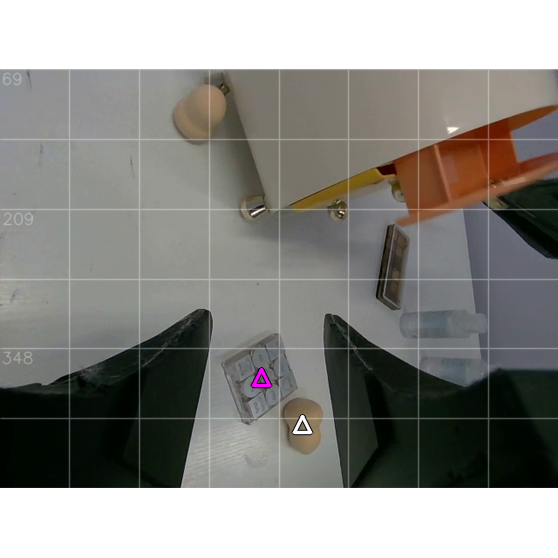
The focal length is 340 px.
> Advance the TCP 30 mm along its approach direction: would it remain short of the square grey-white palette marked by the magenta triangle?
yep
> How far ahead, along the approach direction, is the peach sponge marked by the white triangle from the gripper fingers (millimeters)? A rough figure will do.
~25 mm
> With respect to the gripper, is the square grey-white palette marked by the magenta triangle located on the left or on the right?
left
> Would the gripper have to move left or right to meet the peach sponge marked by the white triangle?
right
